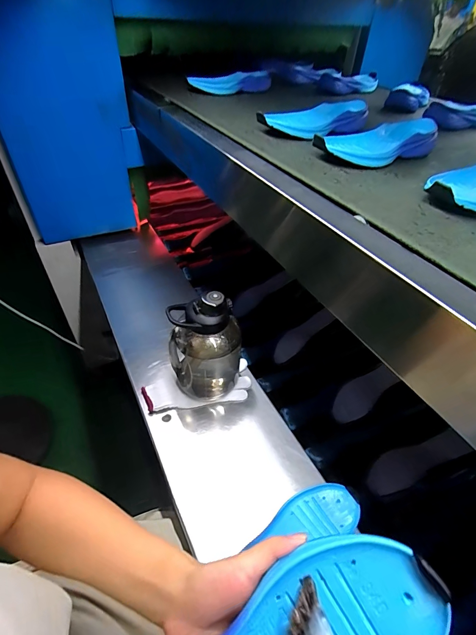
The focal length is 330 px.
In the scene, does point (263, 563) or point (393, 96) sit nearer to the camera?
point (263, 563)

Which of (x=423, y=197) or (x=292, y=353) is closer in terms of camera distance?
(x=423, y=197)

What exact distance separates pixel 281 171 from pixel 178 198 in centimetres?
87.9

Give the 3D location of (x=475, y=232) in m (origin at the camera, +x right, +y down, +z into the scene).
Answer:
(0.268, -0.096, 0.376)

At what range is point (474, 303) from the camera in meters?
0.280

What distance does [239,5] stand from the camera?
0.847m

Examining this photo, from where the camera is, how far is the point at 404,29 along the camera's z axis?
1.117m

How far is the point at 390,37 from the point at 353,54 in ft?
0.433

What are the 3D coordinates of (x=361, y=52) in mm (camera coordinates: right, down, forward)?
(414, -885, 1112)

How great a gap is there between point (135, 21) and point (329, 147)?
581mm

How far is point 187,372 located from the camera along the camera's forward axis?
2.184 feet

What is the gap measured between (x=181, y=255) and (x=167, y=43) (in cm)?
54.7

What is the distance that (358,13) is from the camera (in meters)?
1.024

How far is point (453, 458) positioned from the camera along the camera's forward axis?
1.884ft

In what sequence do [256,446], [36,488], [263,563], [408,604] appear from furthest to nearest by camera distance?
[256,446] > [36,488] > [263,563] > [408,604]

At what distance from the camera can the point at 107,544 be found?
28.3 centimetres

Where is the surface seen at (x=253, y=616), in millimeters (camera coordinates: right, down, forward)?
(11, 212, 236)

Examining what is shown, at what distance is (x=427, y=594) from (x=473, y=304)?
21.4 cm

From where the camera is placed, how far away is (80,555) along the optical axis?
0.282 meters

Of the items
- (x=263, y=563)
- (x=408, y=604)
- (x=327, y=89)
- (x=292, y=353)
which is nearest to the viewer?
(x=408, y=604)

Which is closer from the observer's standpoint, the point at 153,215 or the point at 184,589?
the point at 184,589

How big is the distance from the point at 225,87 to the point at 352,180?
21.25 inches

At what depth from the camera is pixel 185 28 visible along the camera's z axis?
2.584 feet
